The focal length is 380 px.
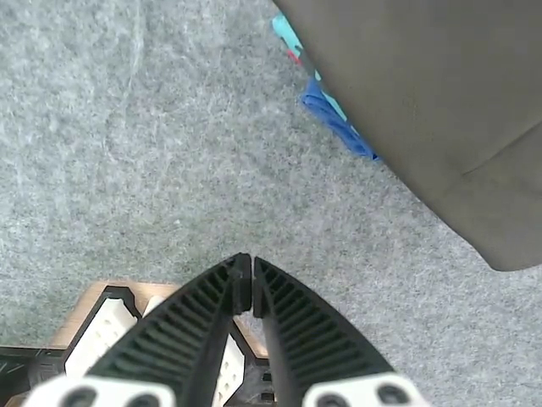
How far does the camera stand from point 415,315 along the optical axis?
0.817 ft

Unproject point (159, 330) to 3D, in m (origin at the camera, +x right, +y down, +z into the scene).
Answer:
(-0.026, 0.031, 0.094)

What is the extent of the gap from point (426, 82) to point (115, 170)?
0.529 ft

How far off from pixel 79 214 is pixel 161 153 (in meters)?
0.062

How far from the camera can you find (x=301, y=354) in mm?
88

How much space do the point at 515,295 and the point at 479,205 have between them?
134mm

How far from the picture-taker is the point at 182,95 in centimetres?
19.9

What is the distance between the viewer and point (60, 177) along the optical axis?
0.701 feet

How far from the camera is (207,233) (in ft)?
0.746

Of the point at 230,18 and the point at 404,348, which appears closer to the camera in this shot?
the point at 230,18

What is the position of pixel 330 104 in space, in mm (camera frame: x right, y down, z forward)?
(29, -44, 177)

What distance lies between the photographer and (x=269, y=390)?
26.6 centimetres

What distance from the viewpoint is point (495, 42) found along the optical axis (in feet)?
0.446

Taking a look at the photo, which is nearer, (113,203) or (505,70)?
(505,70)

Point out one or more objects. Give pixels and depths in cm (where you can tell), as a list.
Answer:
- blue cloth [334, 119]
- dark shirt [440, 102]: 14.2 cm

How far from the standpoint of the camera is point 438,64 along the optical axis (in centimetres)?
13.9

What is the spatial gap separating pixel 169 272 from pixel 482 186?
175 millimetres

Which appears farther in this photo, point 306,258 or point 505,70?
point 306,258
